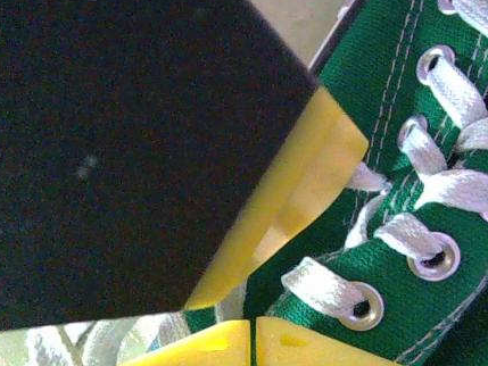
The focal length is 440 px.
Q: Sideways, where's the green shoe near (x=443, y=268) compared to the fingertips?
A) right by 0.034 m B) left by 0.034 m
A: A
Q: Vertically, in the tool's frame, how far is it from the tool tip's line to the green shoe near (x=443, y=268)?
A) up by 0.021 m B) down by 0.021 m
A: A
